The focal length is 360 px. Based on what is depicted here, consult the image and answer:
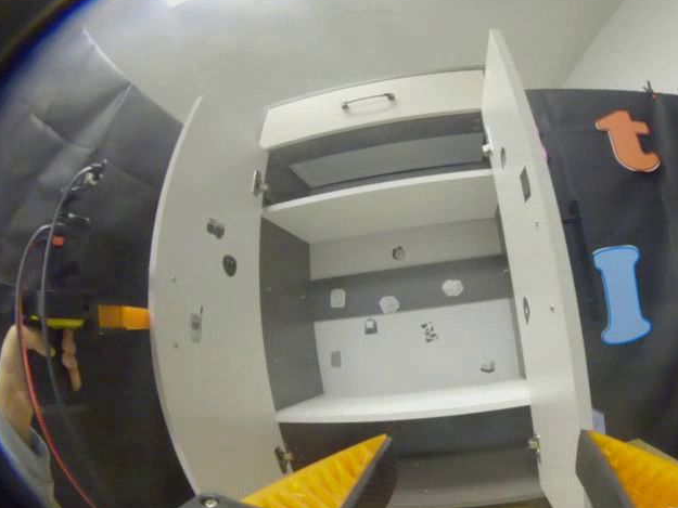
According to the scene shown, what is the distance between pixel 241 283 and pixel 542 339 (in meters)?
0.511

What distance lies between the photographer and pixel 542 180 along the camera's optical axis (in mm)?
301

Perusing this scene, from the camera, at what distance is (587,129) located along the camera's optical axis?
85.3 centimetres

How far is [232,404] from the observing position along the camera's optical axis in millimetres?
511

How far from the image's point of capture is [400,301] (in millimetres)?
883

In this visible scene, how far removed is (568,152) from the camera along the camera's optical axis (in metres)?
0.867

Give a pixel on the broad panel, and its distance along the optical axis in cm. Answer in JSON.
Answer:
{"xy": [203, 318], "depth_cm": 50.7}

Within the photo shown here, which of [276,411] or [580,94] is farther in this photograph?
[580,94]

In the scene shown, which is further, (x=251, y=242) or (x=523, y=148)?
(x=251, y=242)

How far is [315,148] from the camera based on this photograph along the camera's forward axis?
2.585 feet

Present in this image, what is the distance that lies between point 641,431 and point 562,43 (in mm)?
2752

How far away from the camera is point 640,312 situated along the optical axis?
67.7cm

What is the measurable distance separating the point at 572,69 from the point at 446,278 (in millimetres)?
2534

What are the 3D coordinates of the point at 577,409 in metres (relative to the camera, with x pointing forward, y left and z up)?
(0.228, -0.204, -0.162)

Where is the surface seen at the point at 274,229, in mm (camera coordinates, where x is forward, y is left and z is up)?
(793, 150, 65)

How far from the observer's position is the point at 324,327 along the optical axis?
0.938 meters

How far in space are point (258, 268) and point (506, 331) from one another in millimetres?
605

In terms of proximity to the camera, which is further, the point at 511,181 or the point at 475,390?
the point at 475,390
